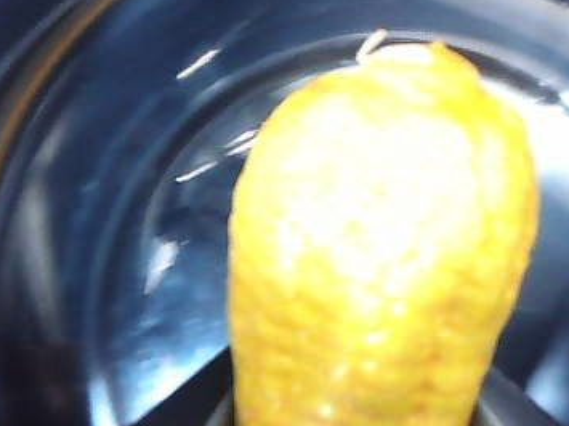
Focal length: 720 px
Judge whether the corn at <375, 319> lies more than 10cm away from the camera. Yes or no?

no

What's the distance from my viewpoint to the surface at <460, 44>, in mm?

162mm or so.

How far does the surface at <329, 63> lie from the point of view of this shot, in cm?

Around 16.7cm.

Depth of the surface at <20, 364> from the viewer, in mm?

Roughly 163mm from the viewpoint.

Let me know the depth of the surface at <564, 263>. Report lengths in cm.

16.1cm, roughly.

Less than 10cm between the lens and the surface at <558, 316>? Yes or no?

no

